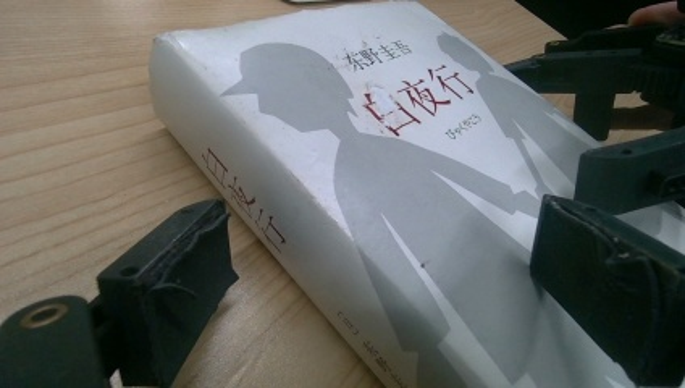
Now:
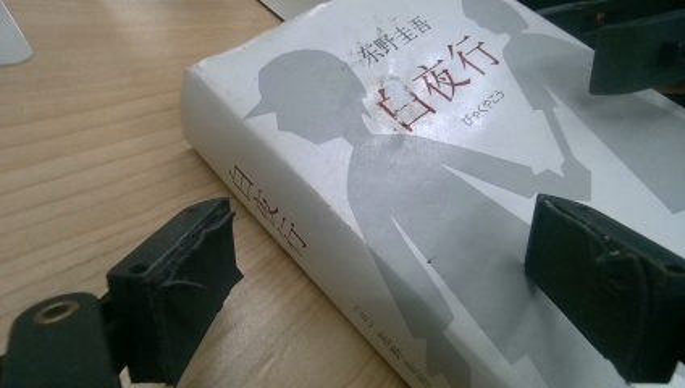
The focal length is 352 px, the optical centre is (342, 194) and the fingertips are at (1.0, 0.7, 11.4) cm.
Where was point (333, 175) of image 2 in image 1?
[319, 165]
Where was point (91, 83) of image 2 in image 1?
[53, 51]
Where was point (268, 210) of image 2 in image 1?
[245, 200]
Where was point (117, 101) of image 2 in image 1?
[82, 72]
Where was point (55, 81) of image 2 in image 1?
[10, 47]
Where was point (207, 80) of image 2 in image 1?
[180, 50]
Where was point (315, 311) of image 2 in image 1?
[295, 313]
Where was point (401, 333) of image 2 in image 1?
[389, 345]
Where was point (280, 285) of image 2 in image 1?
[257, 283]
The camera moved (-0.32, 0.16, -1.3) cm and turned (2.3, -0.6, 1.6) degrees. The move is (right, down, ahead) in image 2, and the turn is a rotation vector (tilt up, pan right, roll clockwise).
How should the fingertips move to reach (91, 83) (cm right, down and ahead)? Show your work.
Same point in image 1: (53, 51)
Lens distortion: small
Without the rotation = (53, 51) rotated by (-2.3, 0.6, -1.6) degrees = (60, 76)
Disparity in x = 60 - 91 = -31 px
Pixels from centre = 60 - 342 = -282 px
Depth = (focal length · move right - pixels from centre · move ahead) / disparity = (352 · (-0.32) - (-282) · (-1.3)) / (-31) = (-112.64 - 366.6) / (-31) = -479.24 / (-31) = 15.5 cm
Right of the camera ≈ -11.2 cm
Down from the camera ≈ -5.0 cm
Offset = (right, down, depth) - fingertips = (-11.2, -5.0, 15.5) - (1.0, 0.7, 11.4) = (-12.2, -5.7, 4.1) cm
Between the fingers? no
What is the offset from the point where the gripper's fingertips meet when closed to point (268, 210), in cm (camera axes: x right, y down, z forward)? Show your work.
Same point in image 1: (245, 200)
Lens distortion: small
Without the rotation = (245, 200) rotated by (-2.3, 0.6, -1.6) degrees = (249, 217)
Disparity in x = 249 - 268 = -19 px
Pixels from centre = 249 - 342 = -93 px
Depth = (focal length · move right - pixels from centre · move ahead) / disparity = (352 · (-0.32) - (-93) · (-1.3)) / (-19) = (-112.64 - 120.9) / (-19) = -233.54 / (-19) = 12.3 cm
Right of the camera = (x - centre x) · depth / focal length = (268 - 342) · 12.3 / 352 = -2.6 cm
Down from the camera = (y - centre y) · depth / focal length = (210 - 194) · 12.3 / 352 = 0.6 cm
Offset = (right, down, depth) - fingertips = (-2.6, 0.6, 12.3) - (1.0, 0.7, 11.4) = (-3.6, -0.1, 0.9) cm
Between the fingers? maybe
